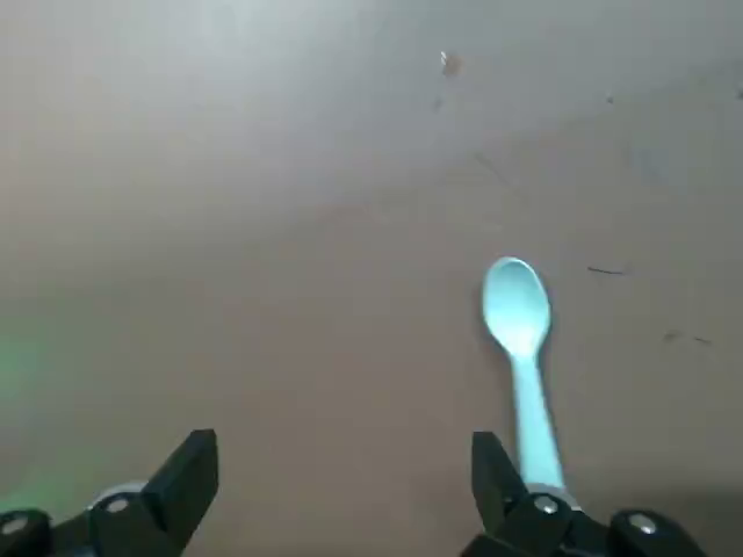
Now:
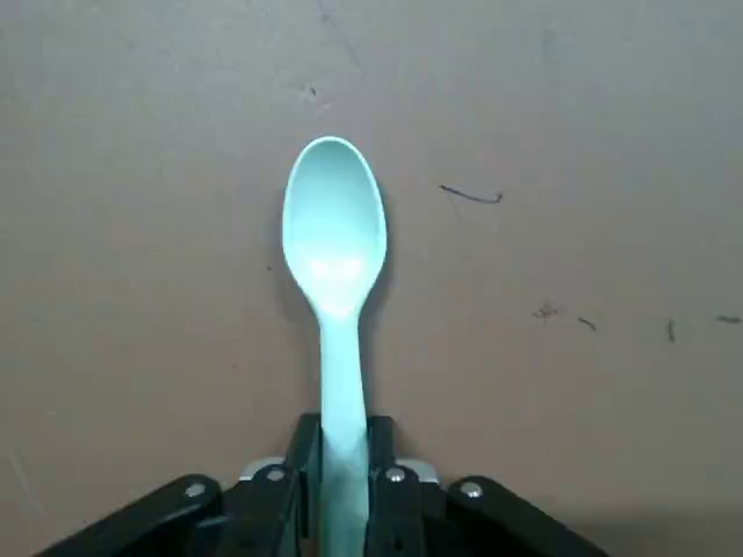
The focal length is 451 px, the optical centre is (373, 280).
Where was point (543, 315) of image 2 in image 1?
[668, 338]
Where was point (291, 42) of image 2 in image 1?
[476, 193]
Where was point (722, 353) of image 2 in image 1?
out of view
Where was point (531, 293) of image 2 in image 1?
[656, 326]
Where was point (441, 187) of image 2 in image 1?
[588, 268]
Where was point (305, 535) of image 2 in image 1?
on the gripper
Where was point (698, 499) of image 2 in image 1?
out of view
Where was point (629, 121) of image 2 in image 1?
[717, 206]
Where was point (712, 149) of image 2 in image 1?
out of view
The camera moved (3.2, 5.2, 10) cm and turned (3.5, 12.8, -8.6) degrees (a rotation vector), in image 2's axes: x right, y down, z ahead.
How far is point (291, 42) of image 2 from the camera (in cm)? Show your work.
In image 1: (476, 193)
Lens distortion: small
Without the rotation = (476, 193) rotated by (-3.5, -12.8, 8.6) degrees = (383, 232)
Shift in y = 232 - 42 = 190 px
Pixels from centre = 232 - 280 = -48 px
Depth = (focal length * move down - pixels from centre * move ahead) / shift = (451 * 5.2 - (-48) * 10) / 190 = (2345.2 - (-480)) / 190 = 2825.2 / 190 = 14.9 cm
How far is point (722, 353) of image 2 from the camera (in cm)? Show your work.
In image 1: out of view, so can't triangulate
Depth by eye: about 15.0 cm
